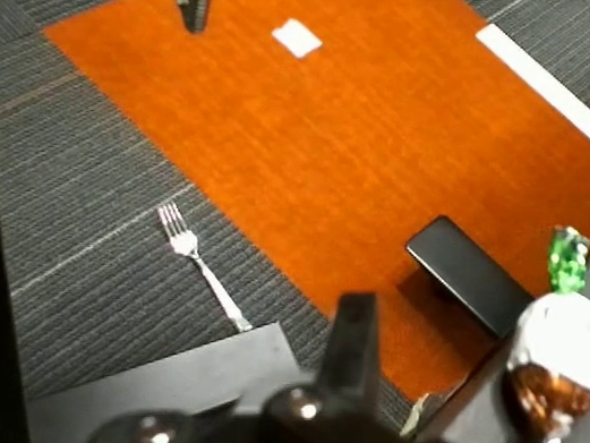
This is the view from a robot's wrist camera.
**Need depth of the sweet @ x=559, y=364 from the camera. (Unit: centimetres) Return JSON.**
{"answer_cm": 16.5}

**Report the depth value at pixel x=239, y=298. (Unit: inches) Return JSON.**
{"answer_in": 40.2}

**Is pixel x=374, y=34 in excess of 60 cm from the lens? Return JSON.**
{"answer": true}

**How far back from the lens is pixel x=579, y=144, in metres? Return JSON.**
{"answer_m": 1.279}

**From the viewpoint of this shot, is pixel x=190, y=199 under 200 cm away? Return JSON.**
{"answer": true}

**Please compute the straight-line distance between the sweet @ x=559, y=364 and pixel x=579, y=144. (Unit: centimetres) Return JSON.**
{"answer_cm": 119.4}

